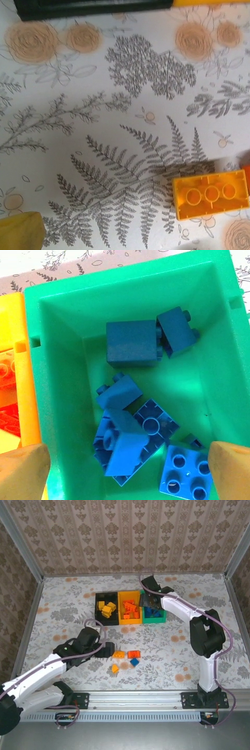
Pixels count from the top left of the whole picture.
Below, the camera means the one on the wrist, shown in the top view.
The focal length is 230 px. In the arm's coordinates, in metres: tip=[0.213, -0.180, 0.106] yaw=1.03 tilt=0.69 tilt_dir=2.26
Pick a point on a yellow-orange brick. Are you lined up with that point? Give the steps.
Yellow-orange brick: pixel (211, 197)
Where the gripper would land if lowered straight down: (123, 201)
Offset right in the image ≈ 0.069 m
Offset up in the image ≈ 0.003 m
Image right, in the arm's axes = (cos(yaw), sin(yaw)) = (cos(1.03), sin(1.03)) = (0.515, 0.857)
Image up, in the arm's axes = (-sin(yaw), cos(yaw)) = (-0.857, 0.515)
Move = offset right × image right + offset up × image up = 0.069 × (0.515, 0.857) + 0.003 × (-0.857, 0.515) = (0.033, 0.061) m
Goal = tip + move = (0.213, -0.180) + (0.033, 0.061) = (0.246, -0.119) m
Length of the move = √(0.033² + 0.061²) = 0.069 m
Lined up (within 0.02 m)? 0.069 ≥ 0.02, so no
